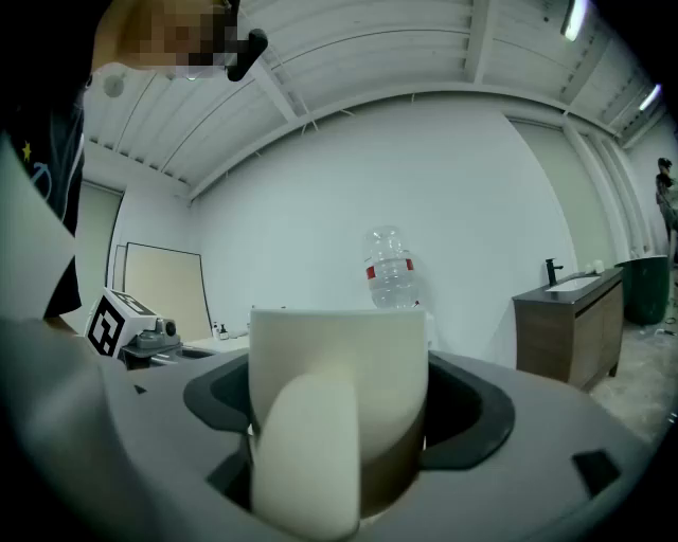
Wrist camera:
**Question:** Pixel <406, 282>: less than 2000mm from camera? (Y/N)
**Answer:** Y

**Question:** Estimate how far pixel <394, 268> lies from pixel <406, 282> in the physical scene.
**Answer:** approx. 8.2cm

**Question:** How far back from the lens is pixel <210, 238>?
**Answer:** approx. 167.4cm

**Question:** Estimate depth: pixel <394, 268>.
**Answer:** approx. 69.8cm

